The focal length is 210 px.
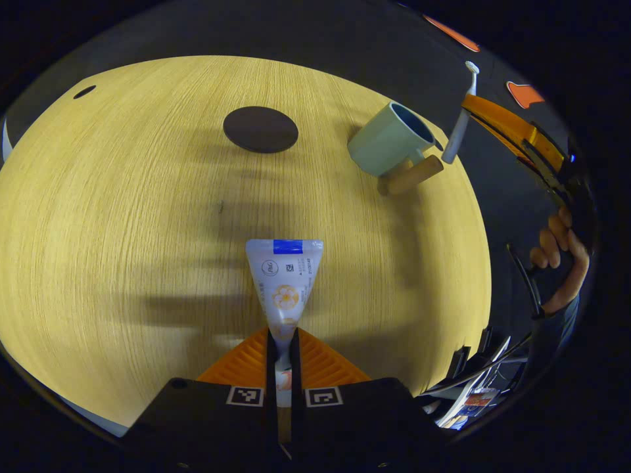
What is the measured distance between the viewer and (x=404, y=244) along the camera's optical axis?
0.945 ft

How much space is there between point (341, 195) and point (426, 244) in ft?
0.580

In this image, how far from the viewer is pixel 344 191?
259mm

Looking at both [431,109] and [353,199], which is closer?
[353,199]

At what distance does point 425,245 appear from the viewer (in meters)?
0.312

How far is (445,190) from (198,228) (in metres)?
0.467

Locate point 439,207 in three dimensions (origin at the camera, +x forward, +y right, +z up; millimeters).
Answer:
(361, 247, 65)

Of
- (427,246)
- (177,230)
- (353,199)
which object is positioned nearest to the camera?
(177,230)

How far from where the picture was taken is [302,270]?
4.21 inches

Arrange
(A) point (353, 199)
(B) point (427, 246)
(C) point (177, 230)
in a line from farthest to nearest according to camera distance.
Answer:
1. (B) point (427, 246)
2. (A) point (353, 199)
3. (C) point (177, 230)

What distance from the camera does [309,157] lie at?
248mm

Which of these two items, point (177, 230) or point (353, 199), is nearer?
point (177, 230)

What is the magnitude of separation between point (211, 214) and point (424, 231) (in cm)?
31.2

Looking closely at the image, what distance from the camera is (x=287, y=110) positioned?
250 mm

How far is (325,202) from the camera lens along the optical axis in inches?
9.58

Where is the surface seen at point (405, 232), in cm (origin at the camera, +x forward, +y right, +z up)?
(29.4, 13.4, 0.8)

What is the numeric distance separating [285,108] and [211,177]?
0.549ft

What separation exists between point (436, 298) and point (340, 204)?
0.247 metres

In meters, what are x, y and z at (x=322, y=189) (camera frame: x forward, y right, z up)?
(0.245, 0.009, 0.063)

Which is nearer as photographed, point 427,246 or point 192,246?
point 192,246

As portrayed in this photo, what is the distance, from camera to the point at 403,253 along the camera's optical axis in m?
0.284

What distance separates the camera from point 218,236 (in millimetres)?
184

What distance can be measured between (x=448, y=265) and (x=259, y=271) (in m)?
0.370
